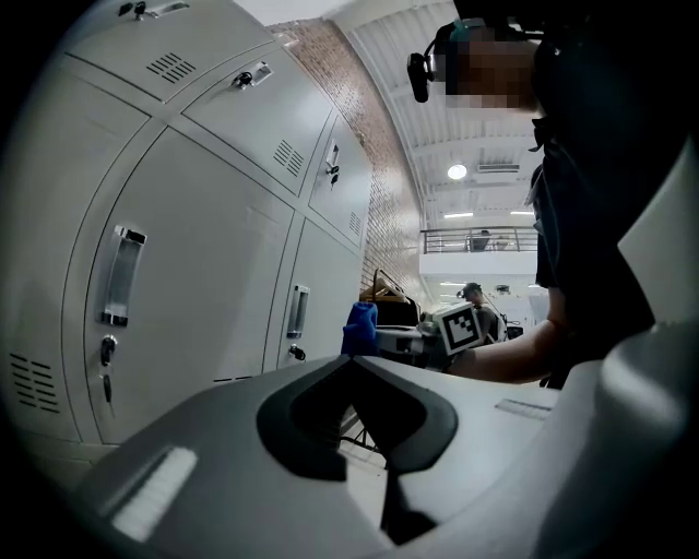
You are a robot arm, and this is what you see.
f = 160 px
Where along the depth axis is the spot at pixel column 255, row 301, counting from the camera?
241 mm

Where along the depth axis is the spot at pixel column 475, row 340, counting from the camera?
206 mm

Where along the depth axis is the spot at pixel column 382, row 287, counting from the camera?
1469 mm

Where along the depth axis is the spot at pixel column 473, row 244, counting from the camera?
4890 mm

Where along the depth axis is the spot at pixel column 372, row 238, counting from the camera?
1928 mm

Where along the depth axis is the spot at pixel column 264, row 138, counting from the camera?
231 mm

